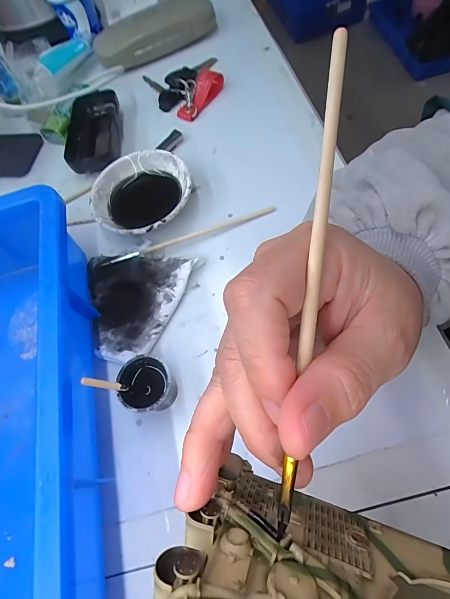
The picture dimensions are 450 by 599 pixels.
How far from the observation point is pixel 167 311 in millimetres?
279

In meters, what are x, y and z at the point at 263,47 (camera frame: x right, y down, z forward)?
(0.045, -0.297, 0.406)

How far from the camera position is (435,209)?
171 millimetres

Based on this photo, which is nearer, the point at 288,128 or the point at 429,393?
the point at 429,393

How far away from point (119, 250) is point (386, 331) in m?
0.26

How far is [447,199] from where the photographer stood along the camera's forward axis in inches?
6.64

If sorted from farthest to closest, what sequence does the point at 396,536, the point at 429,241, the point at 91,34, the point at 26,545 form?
the point at 91,34, the point at 26,545, the point at 429,241, the point at 396,536

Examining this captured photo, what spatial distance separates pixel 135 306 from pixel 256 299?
0.20 m

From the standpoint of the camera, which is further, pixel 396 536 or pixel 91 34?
pixel 91 34

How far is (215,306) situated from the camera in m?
0.28

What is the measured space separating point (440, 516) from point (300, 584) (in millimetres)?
157

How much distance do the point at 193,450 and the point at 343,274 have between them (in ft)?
0.26

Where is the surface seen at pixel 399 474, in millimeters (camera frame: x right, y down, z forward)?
(109, 109, 215)

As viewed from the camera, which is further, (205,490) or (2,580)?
(2,580)

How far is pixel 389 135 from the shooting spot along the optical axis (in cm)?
26.8

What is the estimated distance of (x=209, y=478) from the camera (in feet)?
0.38

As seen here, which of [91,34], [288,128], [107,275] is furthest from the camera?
[91,34]

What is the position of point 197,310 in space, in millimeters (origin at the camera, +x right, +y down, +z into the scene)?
(-23, 9, 283)

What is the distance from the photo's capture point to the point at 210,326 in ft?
0.90

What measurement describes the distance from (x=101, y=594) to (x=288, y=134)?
16.57 inches

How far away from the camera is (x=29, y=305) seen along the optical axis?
29.9 centimetres

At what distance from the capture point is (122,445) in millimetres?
248

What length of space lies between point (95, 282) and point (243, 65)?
0.30 m
